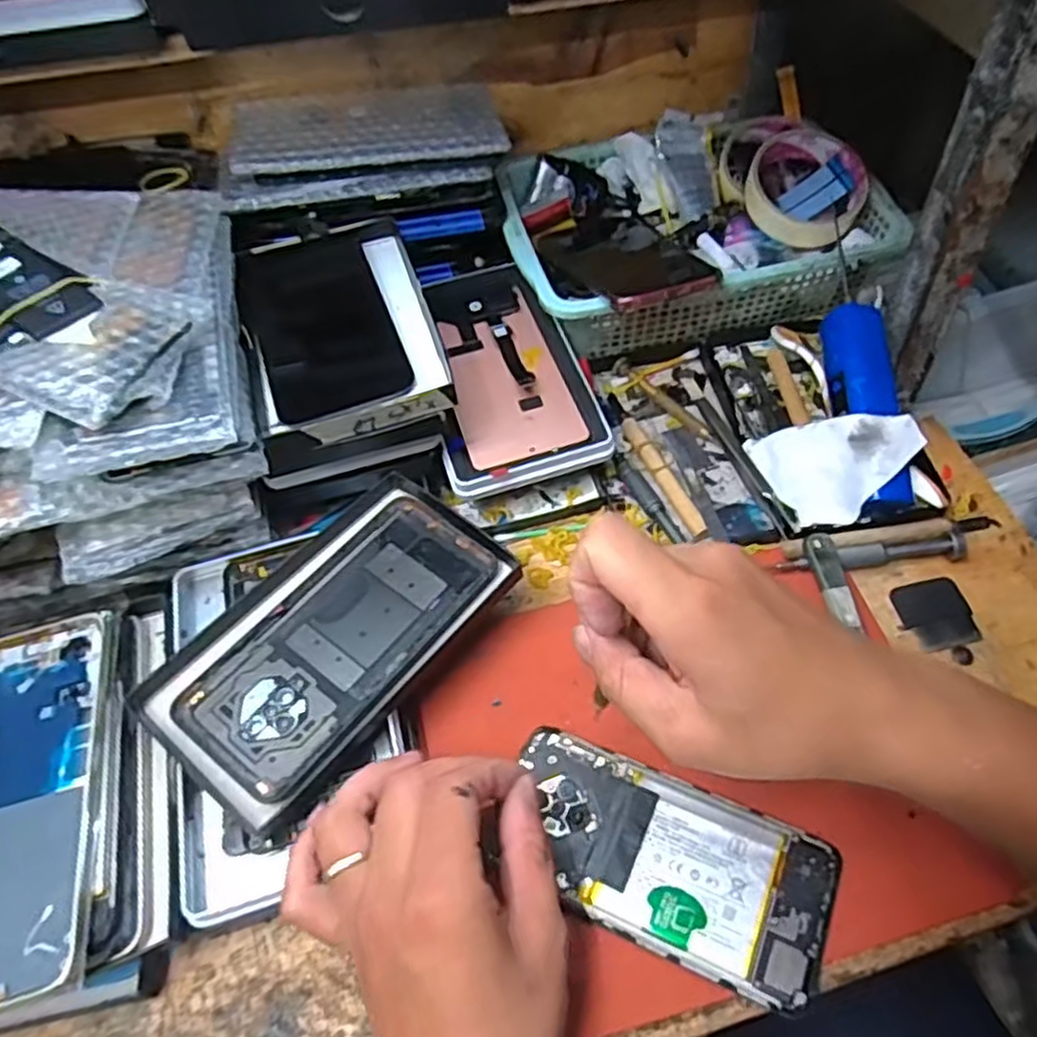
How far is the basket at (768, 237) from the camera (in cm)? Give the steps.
Edges: (515, 263), (887, 190)
Real size across the view ≈ 28.5 cm
Size in the image = √((887 - 515)² + (263 - 190)²) = 379 px
Focal length ≈ 750 px
Depth = focal length × real size / size in the image = 750 × 28.5 / 379 = 56.4 cm
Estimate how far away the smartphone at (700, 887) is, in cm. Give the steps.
Edges: (519, 762), (833, 903)
Real size across the view ≈ 15.7 cm
Size in the image = √((833 - 519)² + (903 - 762)²) = 344 px
Depth = focal length × real size / size in the image = 750 × 15.7 / 344 = 34.2 cm
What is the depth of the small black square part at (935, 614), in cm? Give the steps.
Edges: (923, 580), (955, 651)
Real size across the view ≈ 4.4 cm
Size in the image = √((955 - 923)² + (651 - 580)²) = 78 px
Depth = focal length × real size / size in the image = 750 × 4.4 / 78 = 42.3 cm
